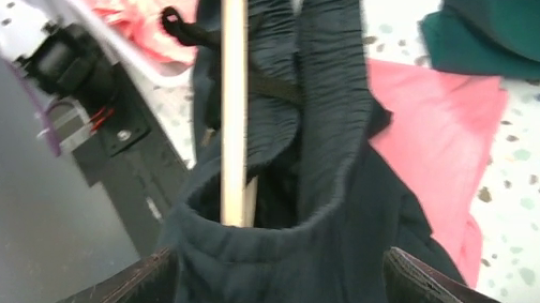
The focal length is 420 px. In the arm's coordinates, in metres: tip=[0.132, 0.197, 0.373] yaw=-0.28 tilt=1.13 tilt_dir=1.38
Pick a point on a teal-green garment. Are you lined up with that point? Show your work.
Teal-green garment: pixel (528, 11)
Going straight down, the gripper lands at: (277, 251)
Offset right in the picture: about 0.193 m
Offset up in the picture: about 0.251 m
Picture right, in the arm's axes = (cos(yaw), sin(yaw)) = (cos(-0.28), sin(-0.28)) = (0.961, -0.276)
Picture up, in the arm's axes = (-sin(yaw), cos(yaw)) = (0.276, 0.961)
Move = offset right * picture right + offset up * picture up = 0.193 * (0.961, -0.276) + 0.251 * (0.276, 0.961) = (0.255, 0.188) m
New position = tip + move = (0.132, 0.197) + (0.255, 0.188) = (0.387, 0.385) m
Length of the move = sqrt(0.255^2 + 0.188^2) = 0.317 m
Lined up (within 0.02 m)? 0.317 >= 0.02, so no
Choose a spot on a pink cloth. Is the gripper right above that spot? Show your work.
Pink cloth: pixel (436, 145)
Going straight down, the gripper lands at: (277, 251)
Offset right in the picture: about 0.119 m
Offset up in the picture: about 0.164 m
Picture right, in the arm's axes = (cos(yaw), sin(yaw)) = (cos(-0.28), sin(-0.28)) = (0.961, -0.276)
Picture up, in the arm's axes = (-sin(yaw), cos(yaw)) = (0.276, 0.961)
Move = offset right * picture right + offset up * picture up = 0.119 * (0.961, -0.276) + 0.164 * (0.276, 0.961) = (0.160, 0.125) m
New position = tip + move = (0.132, 0.197) + (0.160, 0.125) = (0.292, 0.322) m
Length of the move = sqrt(0.160^2 + 0.125^2) = 0.203 m
Lined up (within 0.02 m)? 0.203 >= 0.02, so no
